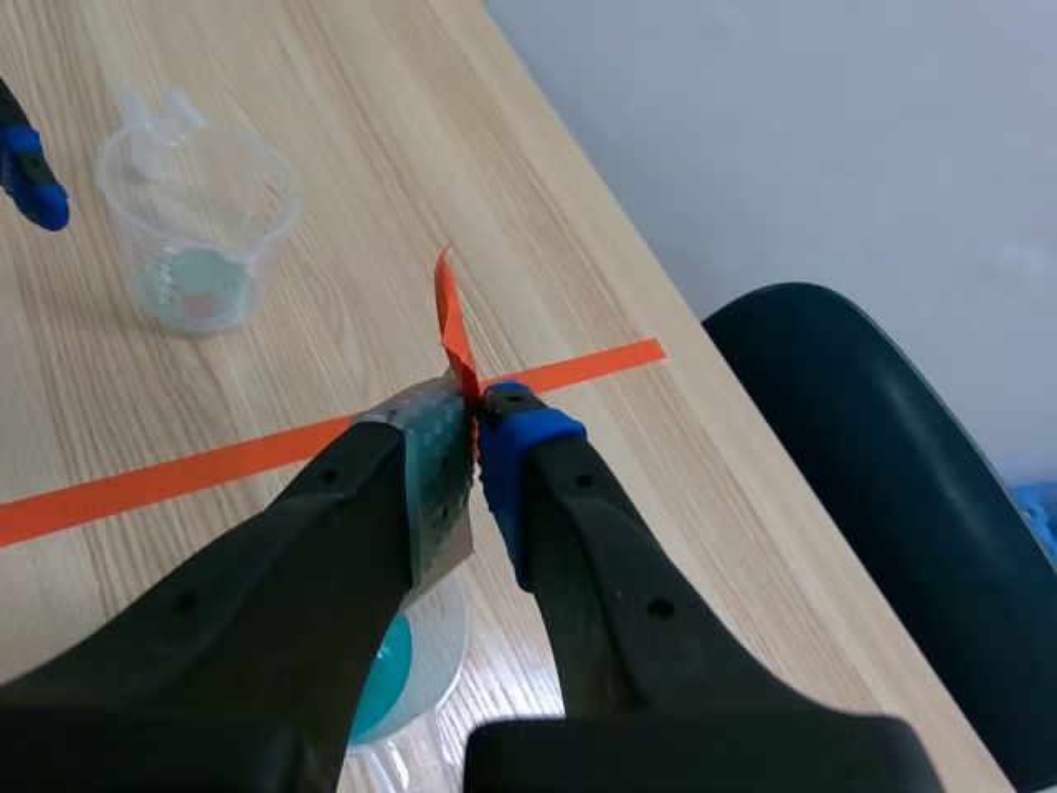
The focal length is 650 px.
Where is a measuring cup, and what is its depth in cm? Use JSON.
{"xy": [203, 199], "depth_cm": 41.9}
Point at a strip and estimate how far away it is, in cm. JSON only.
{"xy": [56, 511], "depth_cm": 29.7}
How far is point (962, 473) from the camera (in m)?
0.518
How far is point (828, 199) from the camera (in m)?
1.013
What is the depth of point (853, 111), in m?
0.898
